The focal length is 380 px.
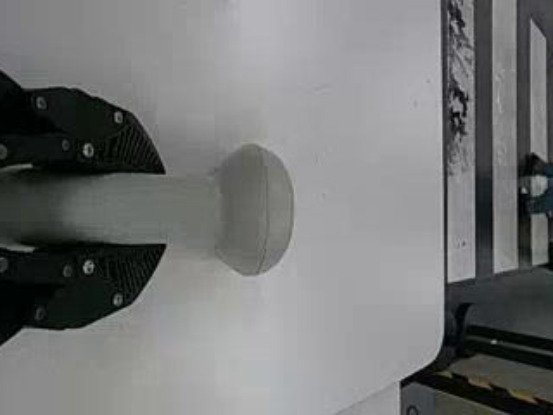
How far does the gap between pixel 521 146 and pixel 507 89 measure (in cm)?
52.9

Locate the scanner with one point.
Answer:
(254, 210)

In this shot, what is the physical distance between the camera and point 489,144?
103.01 inches

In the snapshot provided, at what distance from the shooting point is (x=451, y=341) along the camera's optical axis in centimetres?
196.4

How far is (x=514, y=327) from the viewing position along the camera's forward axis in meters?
2.912

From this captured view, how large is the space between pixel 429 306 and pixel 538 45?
4.206 meters

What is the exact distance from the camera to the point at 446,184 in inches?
84.49

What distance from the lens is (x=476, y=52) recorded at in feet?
8.151

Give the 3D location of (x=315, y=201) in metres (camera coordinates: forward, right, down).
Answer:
(0.299, 0.031, -0.005)

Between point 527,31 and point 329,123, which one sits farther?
point 527,31

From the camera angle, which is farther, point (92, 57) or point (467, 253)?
point (467, 253)

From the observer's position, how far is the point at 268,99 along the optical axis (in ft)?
0.886

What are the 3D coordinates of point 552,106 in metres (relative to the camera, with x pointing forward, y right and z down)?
(3.796, 2.849, -1.047)

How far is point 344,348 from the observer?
0.320 meters

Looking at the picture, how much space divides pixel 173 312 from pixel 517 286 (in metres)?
3.450

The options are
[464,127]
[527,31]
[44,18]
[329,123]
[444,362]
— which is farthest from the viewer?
[527,31]

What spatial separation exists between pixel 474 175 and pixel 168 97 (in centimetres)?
258.6

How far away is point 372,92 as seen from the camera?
356 millimetres
